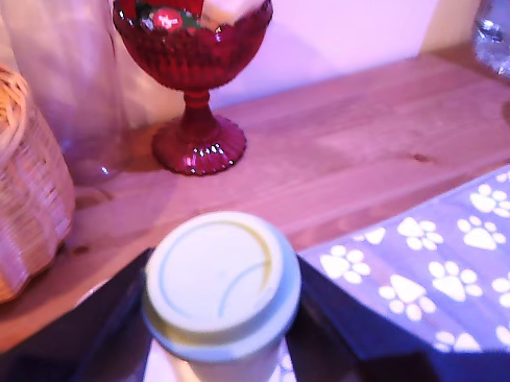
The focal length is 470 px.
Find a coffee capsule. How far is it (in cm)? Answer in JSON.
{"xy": [218, 283], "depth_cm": 10.3}
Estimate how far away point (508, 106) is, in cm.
48.3
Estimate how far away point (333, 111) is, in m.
0.493
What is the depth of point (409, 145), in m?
0.445
